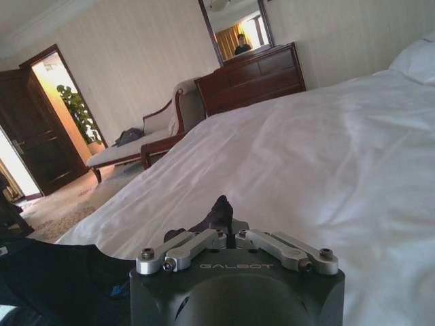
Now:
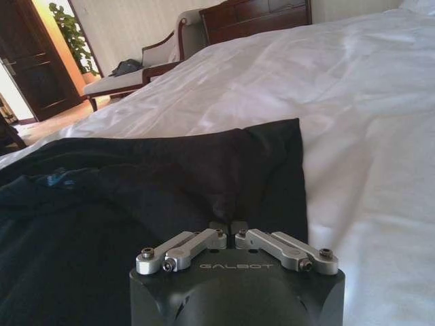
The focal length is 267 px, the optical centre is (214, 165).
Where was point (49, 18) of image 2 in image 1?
[57, 98]
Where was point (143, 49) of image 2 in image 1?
[143, 118]
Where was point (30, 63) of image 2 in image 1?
[37, 141]
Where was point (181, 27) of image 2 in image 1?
[178, 97]
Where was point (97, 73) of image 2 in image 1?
[102, 142]
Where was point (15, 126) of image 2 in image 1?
[20, 203]
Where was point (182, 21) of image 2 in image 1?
[178, 91]
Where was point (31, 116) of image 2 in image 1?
[37, 191]
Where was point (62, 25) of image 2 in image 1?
[69, 103]
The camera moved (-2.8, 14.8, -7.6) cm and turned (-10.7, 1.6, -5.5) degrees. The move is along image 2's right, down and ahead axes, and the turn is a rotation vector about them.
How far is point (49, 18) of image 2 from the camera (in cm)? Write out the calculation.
In image 1: (57, 98)
Lens distortion: small
Corrected for the turn = (57, 98) rotated by (10.7, -1.6, 5.5) degrees = (45, 23)
Shift in y = 23 - 18 = 5 px, too small to triangulate
Depth by eye: about 439.9 cm
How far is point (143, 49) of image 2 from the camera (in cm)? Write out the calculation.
In image 1: (143, 118)
Lens distortion: small
Corrected for the turn = (143, 118) rotated by (10.7, -1.6, 5.5) degrees = (138, 56)
Shift in y = 56 - 49 = 7 px, too small to triangulate
Depth by eye: about 385.2 cm
